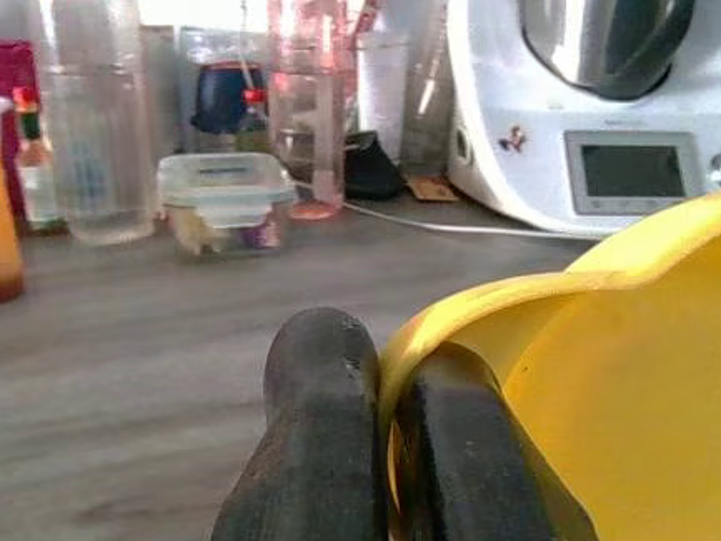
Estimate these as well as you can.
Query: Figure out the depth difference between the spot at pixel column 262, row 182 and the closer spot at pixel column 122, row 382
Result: 186 mm
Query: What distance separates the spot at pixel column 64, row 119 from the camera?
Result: 551 mm
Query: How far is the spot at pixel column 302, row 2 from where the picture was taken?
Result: 605 mm
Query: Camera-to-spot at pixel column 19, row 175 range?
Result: 585 mm
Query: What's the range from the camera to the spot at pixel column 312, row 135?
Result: 649 mm
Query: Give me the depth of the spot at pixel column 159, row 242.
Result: 569 mm
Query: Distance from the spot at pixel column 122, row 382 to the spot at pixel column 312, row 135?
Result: 352 mm
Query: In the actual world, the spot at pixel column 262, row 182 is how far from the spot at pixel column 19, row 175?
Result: 222 mm
